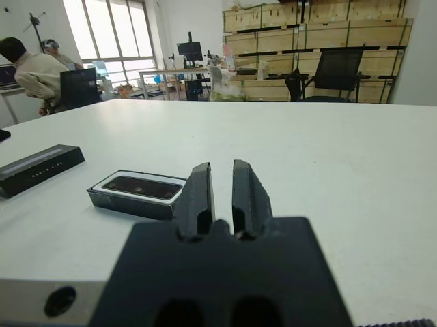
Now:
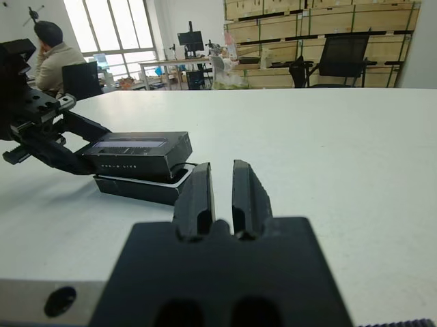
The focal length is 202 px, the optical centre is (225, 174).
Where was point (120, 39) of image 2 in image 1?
[120, 46]
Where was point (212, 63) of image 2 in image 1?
[210, 72]
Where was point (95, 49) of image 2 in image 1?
[95, 56]
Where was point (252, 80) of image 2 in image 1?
[250, 91]
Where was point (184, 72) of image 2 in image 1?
[182, 81]
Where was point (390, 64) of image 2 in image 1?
[383, 78]
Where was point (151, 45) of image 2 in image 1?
[150, 54]
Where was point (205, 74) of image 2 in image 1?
[203, 83]
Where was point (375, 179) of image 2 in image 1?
[366, 198]
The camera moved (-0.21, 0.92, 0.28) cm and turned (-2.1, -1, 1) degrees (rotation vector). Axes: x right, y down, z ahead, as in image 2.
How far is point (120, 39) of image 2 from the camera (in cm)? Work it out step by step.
Same point in image 1: (120, 46)
Lens distortion: small
Corrected for the turn = (120, 46) rotated by (2.1, 1, -1) degrees = (120, 38)
Disparity in y = 38 - 39 = -1 px, too small to triangulate
Depth by eye ≈ 372.7 cm
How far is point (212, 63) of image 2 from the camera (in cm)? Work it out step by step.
Same point in image 1: (210, 72)
Lens distortion: small
Corrected for the turn = (210, 72) rotated by (2.1, 1, -1) degrees = (211, 63)
Disparity in x = 211 - 212 = -1 px, too small to triangulate
Depth by eye ≈ 251.4 cm
